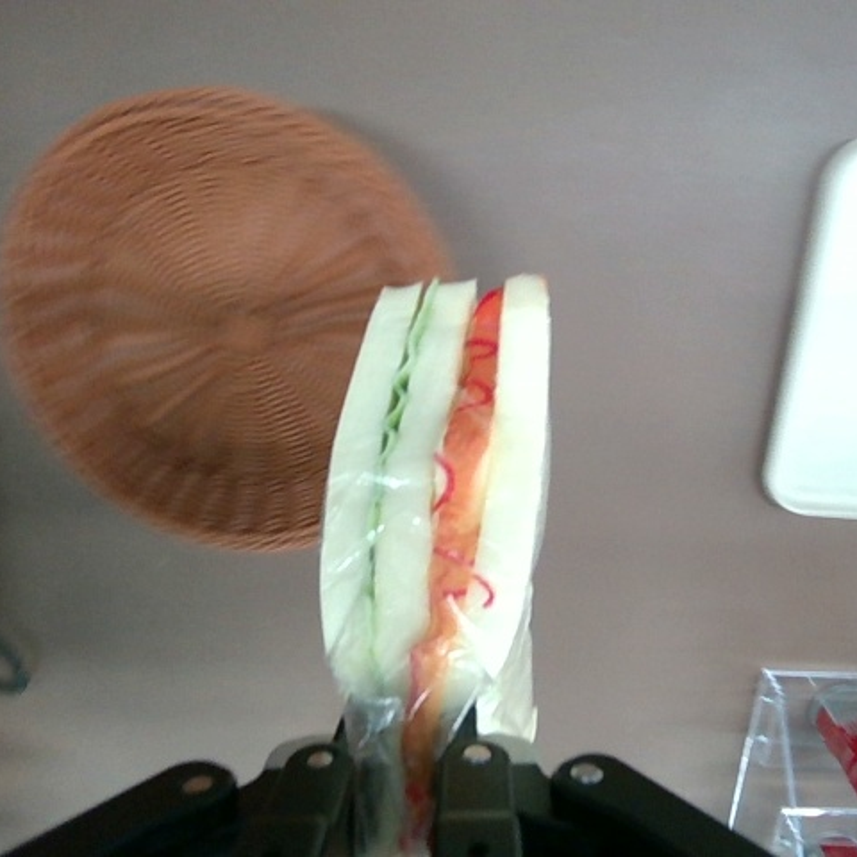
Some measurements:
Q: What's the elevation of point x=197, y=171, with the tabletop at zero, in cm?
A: Its height is 2.4 centimetres.
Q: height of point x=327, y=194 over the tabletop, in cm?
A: Its height is 2.1 centimetres.
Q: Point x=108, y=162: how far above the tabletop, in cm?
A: Its height is 4.3 centimetres.
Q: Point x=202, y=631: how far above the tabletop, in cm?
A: Its height is 0.0 centimetres.
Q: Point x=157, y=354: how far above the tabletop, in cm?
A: It's 1.6 centimetres up.
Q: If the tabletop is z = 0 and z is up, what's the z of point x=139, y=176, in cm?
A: It's 3.0 centimetres up.
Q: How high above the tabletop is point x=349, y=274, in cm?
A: It's 1.7 centimetres up.
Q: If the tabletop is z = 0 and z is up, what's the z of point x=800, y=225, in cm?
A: It's 0.0 centimetres up.
